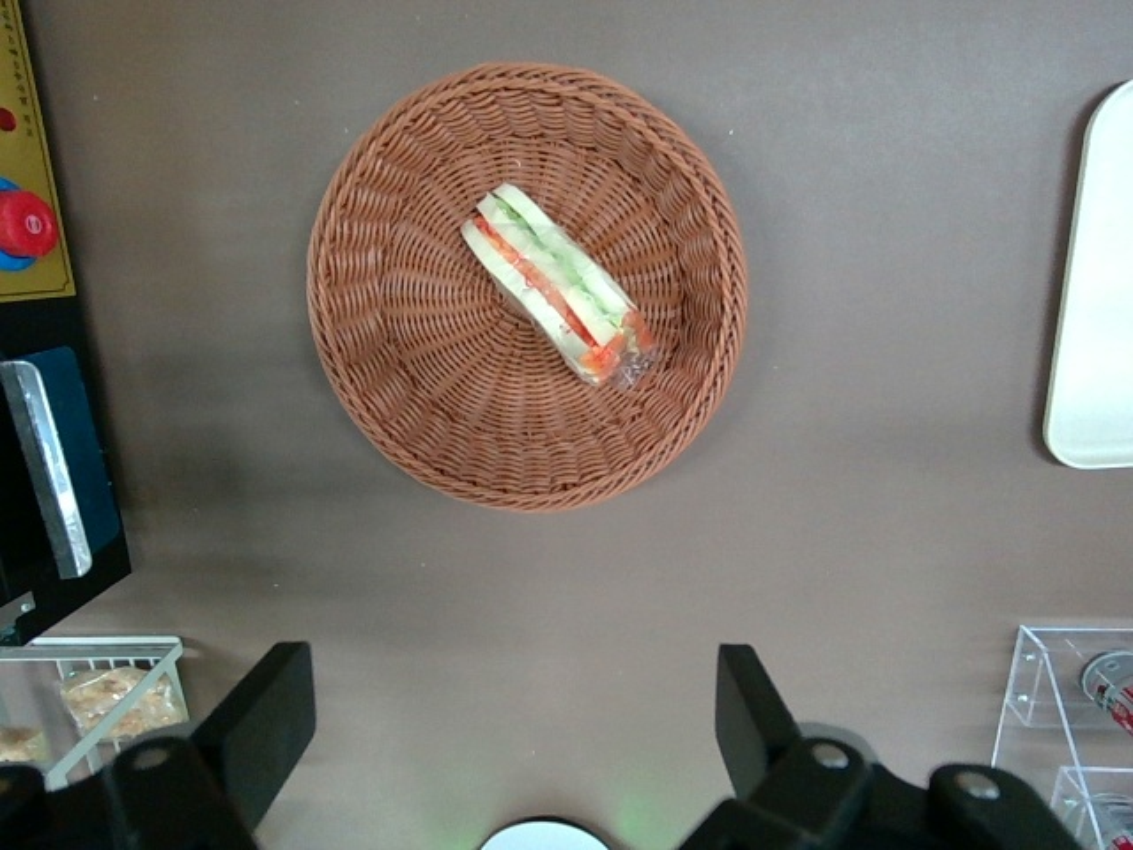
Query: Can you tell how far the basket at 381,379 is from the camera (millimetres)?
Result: about 503 millimetres
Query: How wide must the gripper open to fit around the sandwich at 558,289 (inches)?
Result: about 2.0 inches
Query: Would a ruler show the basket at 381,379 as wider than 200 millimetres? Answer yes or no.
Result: yes
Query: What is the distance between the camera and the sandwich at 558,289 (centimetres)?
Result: about 40.3 centimetres
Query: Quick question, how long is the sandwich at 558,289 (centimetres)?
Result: about 16.3 centimetres
